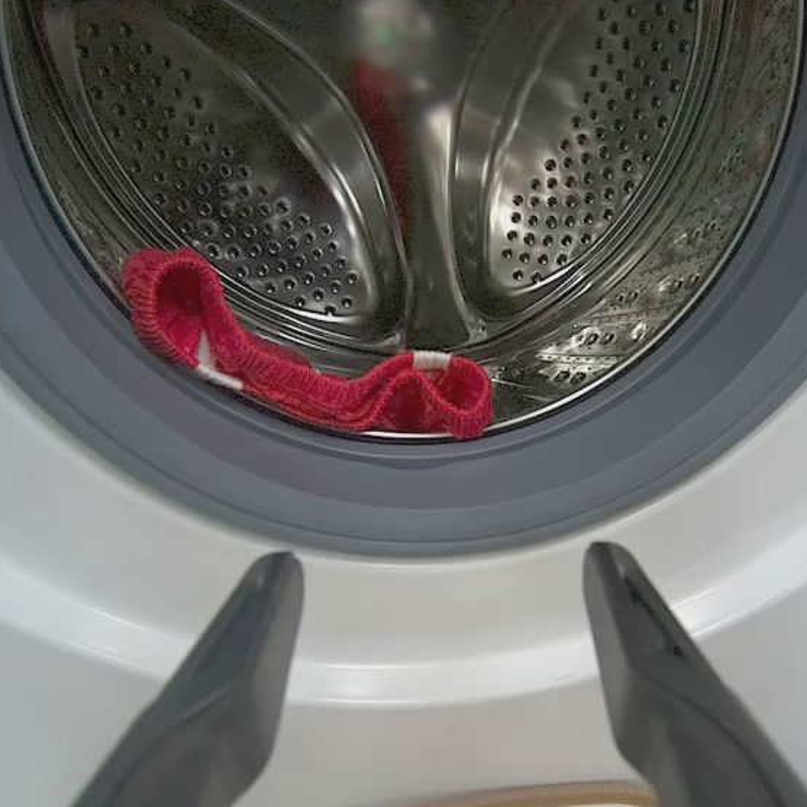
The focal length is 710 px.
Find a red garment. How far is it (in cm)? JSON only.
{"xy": [423, 391], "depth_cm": 32.3}
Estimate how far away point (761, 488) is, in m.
0.297
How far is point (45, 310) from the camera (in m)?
0.213
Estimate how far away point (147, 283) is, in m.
0.269
